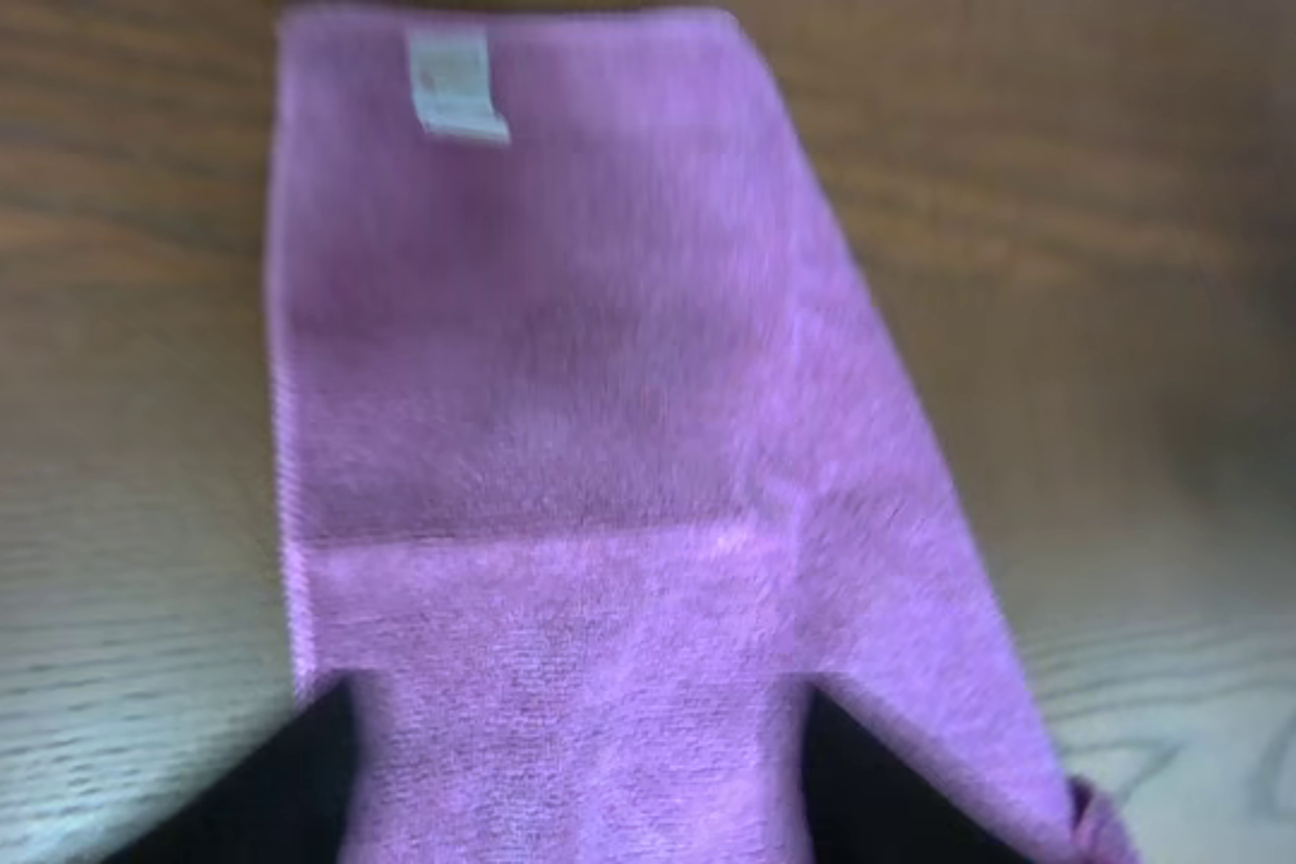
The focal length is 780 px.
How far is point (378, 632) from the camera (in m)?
0.195
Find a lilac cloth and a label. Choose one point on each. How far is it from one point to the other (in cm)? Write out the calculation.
Lilac cloth: pixel (625, 529), depth ~ 21.5 cm
Label: pixel (450, 56), depth ~ 20.3 cm
Offset across the image ~ 13.3 cm
Depth offset = 21.5 - 20.3 = 1.2 cm
Total distance = sqrt(offset across the image**2 + depth offset**2) = sqrt(13.3**2 + 1.2**2) = 13.4 cm
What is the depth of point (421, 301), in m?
0.198
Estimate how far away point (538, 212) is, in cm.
20.9
